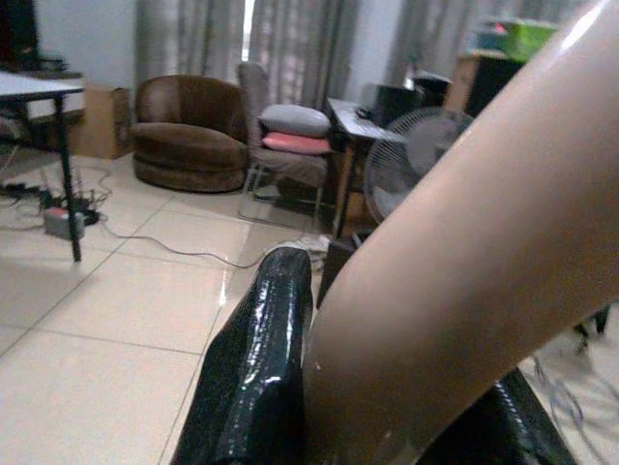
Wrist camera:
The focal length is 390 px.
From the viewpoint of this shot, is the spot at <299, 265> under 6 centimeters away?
No.
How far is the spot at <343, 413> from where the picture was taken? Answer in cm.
About 6.1 centimeters.
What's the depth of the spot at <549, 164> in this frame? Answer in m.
The camera is 0.052 meters from the spot at <549, 164>.
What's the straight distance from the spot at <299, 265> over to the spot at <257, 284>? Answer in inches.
Around 0.4 inches.
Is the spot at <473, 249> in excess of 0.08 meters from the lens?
No.
